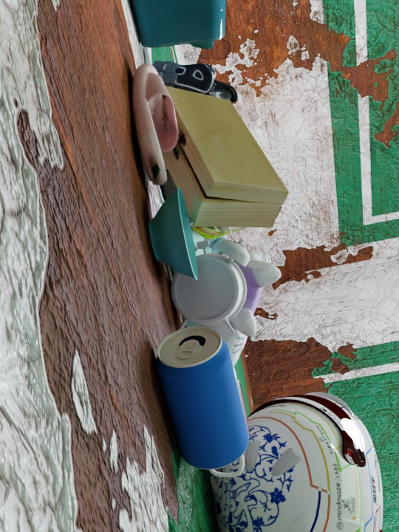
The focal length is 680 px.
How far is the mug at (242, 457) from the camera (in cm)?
84.2
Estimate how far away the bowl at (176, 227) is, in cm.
87.6
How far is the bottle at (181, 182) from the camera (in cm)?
108.5
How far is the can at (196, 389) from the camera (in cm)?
73.3
